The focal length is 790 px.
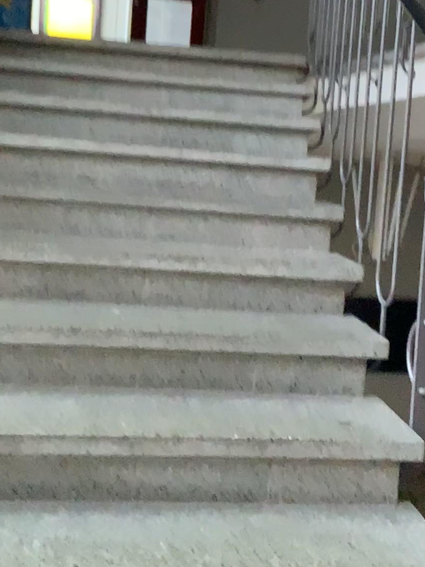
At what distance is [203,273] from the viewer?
7.75 ft

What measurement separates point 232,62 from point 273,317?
192 cm

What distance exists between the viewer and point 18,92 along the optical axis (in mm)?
3170

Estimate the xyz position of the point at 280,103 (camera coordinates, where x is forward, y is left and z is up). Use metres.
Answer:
(3.45, -0.30, 0.80)

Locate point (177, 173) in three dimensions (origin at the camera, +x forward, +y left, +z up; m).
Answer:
(2.84, 0.13, 0.40)

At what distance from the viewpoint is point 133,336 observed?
6.74 ft

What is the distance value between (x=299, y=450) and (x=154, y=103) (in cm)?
198

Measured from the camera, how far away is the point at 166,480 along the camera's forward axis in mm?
1802

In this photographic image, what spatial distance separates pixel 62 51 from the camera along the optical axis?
3.72 meters

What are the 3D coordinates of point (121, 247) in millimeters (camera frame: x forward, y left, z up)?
(2433, 277, 111)

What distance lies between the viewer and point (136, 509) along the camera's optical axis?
5.80ft

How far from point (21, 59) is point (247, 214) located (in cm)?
158

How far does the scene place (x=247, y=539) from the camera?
1665 millimetres

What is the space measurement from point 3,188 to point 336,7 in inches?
68.5

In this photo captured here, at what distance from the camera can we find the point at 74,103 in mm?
3198

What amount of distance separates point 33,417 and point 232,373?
0.53 metres

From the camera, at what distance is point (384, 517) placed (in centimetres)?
179
